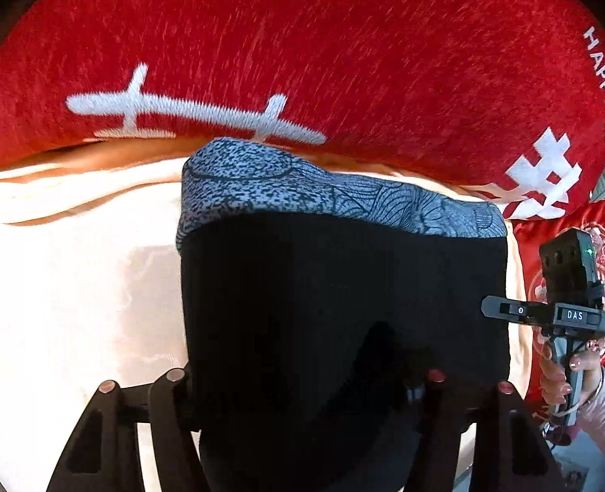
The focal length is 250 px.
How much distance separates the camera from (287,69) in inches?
3.86

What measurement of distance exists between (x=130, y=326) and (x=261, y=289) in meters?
0.106

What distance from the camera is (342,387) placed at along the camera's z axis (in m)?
0.082

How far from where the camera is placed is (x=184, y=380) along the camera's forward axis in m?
0.076

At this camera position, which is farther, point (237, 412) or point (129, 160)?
point (129, 160)

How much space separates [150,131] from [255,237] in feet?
0.329

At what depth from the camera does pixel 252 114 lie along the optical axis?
0.410 ft

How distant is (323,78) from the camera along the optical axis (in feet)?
0.348

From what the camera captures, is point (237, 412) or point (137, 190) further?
point (137, 190)

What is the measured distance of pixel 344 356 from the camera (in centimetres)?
8.8

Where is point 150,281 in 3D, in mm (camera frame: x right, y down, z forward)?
(-94, 20, 132)

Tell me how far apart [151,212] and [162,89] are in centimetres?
7.7

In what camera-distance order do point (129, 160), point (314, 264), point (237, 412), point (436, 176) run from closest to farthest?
point (237, 412), point (314, 264), point (129, 160), point (436, 176)

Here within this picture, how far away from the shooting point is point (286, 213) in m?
0.091

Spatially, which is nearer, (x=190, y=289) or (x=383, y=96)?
(x=190, y=289)

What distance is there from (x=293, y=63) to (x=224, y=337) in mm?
119

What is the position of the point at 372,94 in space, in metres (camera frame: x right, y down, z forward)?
(0.039, -0.086, 0.119)

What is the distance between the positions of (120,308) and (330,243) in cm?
13.2

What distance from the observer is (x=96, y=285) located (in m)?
0.119

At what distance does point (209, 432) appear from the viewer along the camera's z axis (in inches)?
2.46

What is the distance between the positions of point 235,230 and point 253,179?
0.020 metres

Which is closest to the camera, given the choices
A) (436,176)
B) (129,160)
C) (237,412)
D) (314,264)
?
(237,412)

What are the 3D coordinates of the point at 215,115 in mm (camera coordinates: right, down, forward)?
(-48, -72, 119)
